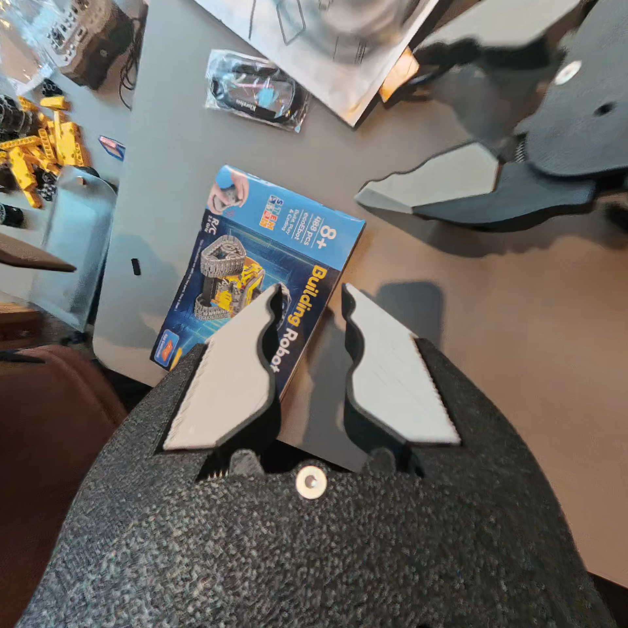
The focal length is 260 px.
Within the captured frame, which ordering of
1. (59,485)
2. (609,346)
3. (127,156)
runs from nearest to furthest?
1. (609,346)
2. (59,485)
3. (127,156)

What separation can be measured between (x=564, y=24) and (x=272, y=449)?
0.44 m

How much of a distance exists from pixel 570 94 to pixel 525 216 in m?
0.04

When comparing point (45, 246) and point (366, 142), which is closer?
point (366, 142)

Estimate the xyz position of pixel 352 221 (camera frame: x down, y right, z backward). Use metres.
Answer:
(-0.069, 0.029, -0.197)

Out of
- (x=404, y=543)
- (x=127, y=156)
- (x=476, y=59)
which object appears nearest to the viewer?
(x=404, y=543)

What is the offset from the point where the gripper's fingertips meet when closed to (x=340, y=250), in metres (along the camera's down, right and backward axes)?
(-0.035, 0.021, -0.049)

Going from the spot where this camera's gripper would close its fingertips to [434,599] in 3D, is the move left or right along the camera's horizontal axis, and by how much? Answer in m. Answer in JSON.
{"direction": "right", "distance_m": 0.018}

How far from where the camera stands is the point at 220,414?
0.07 metres

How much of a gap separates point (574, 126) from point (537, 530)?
4.90 inches

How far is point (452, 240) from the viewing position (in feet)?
0.62

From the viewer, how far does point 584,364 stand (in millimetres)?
174

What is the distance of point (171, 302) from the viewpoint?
0.25m

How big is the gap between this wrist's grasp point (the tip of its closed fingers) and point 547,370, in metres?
0.17

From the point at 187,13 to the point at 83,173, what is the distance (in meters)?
0.23

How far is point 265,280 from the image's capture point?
219 mm

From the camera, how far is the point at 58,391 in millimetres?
229

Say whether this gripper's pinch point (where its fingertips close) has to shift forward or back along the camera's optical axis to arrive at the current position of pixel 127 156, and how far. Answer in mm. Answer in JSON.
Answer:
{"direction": "forward", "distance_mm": 96}

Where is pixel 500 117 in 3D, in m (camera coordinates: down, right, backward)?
(-0.131, 0.125, -0.176)

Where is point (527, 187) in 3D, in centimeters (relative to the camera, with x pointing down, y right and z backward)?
(-5.1, 8.5, -10.6)

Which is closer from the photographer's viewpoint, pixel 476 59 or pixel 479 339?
pixel 476 59

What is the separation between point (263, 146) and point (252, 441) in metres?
0.23

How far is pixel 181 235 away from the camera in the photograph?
240mm

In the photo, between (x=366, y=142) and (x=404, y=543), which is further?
(x=366, y=142)

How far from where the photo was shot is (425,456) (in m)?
0.06

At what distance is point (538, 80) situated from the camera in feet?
0.56

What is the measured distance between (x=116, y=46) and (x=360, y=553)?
1.742ft
